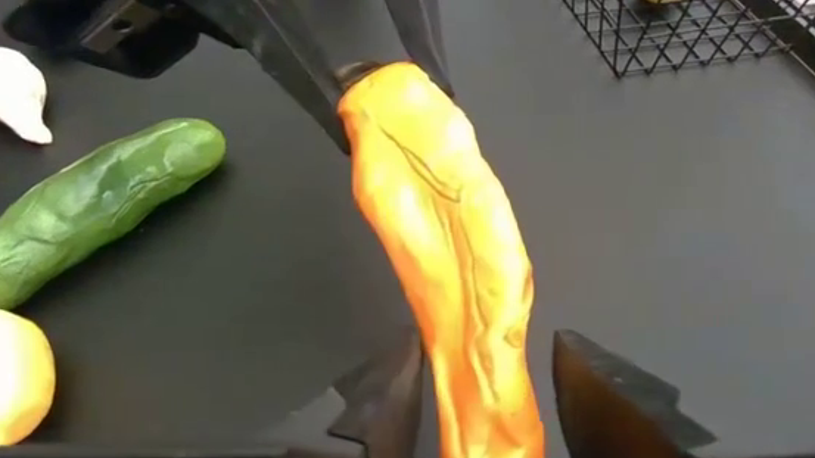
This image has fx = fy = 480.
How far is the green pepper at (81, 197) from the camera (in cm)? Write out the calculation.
Actual size ≈ 4.4 cm
Opposite edges: (63, 170), (111, 241)
Apparent size = √((111 − 63)² + (241 − 170)²) = 86 px
Depth = focal length × actual size ÷ apparent size = 480 × 4.4 ÷ 86 = 24.6 cm
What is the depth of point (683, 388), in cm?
23.8
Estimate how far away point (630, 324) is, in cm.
25.6
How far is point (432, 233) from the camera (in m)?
0.106
